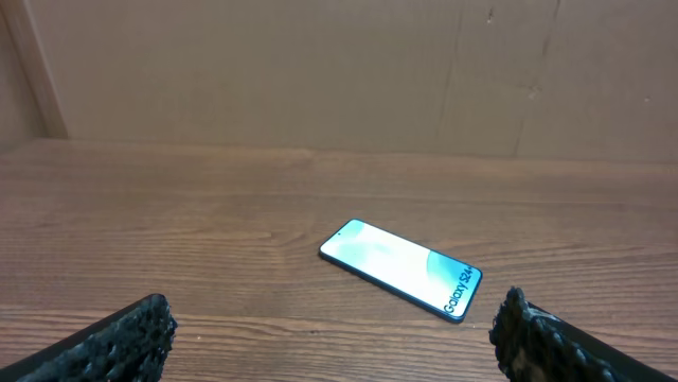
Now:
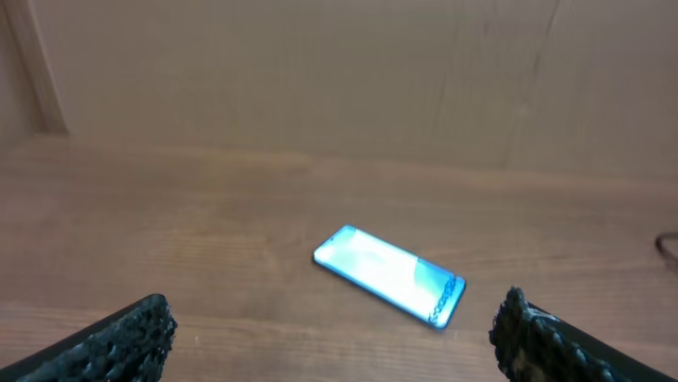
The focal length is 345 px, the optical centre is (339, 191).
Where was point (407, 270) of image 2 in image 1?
[419, 262]
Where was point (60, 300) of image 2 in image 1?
[57, 301]
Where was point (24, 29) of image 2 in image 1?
[22, 31]
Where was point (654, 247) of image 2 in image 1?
out of view
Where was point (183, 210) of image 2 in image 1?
[185, 208]
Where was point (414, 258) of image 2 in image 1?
[426, 250]
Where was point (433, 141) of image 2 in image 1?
[440, 133]
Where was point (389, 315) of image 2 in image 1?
[401, 309]
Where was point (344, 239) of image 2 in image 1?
[352, 233]
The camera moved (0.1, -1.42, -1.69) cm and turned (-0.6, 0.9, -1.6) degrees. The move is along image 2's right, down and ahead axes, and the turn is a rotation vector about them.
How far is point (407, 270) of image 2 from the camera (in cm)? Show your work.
Same point in image 1: (419, 262)
Lens distortion: small
With the camera's turn undone = (419, 262) rotated by (0.6, -0.9, 1.6) degrees = (411, 260)
Shift in y = 260 - 270 = -10 px
Pixels from centre = 260 - 191 = 69 px
Depth = (focal length * move down - pixels from centre * move ahead) / shift = (345 * (-1.42) - 69 * (-1.69)) / (-10) = (-489.9 - (-116.61)) / (-10) = -373.29 / (-10) = 37.3 cm
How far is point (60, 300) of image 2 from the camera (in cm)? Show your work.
Same point in image 1: (57, 301)
Lens distortion: small
With the camera's turn undone = (57, 301) rotated by (0.6, -0.9, 1.6) degrees = (46, 290)
Shift in x = 46 - 60 = -14 px
Pixels from centre = 46 - 339 = -293 px
Depth = (focal length * move right - pixels from centre * move ahead) / shift = (345 * 0.1 - (-293) * (-1.69)) / (-14) = (34.5 - 495.17) / (-14) = -460.67 / (-14) = 32.9 cm
